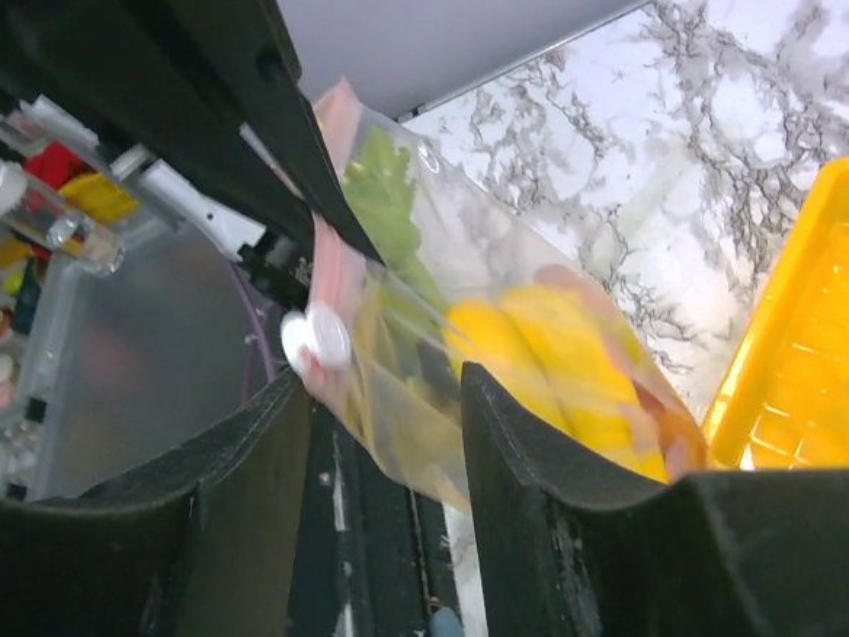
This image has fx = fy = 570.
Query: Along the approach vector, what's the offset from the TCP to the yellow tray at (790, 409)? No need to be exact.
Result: Approximately 11 cm.
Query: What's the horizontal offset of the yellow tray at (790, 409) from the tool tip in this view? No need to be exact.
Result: Roughly 27 cm right.
